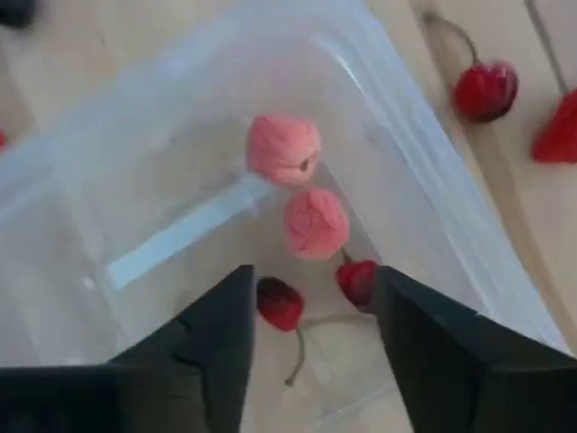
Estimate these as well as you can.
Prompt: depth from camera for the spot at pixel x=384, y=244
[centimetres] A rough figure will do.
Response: 17 cm

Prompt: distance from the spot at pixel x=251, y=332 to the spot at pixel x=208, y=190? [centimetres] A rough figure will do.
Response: 10 cm

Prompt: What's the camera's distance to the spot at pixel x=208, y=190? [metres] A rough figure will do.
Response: 0.18 m

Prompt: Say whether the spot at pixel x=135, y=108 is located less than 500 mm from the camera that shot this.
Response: yes

